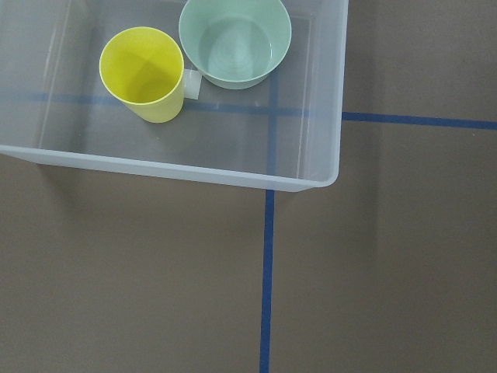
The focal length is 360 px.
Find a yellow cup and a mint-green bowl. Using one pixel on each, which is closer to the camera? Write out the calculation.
Yellow cup: at (142, 64), depth ≈ 38.1 cm
Mint-green bowl: at (235, 40), depth ≈ 42.3 cm
Comparison: 38.1 < 42.3
Closer: yellow cup
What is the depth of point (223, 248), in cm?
38.8
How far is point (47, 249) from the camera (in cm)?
37.8
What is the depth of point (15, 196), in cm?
38.4
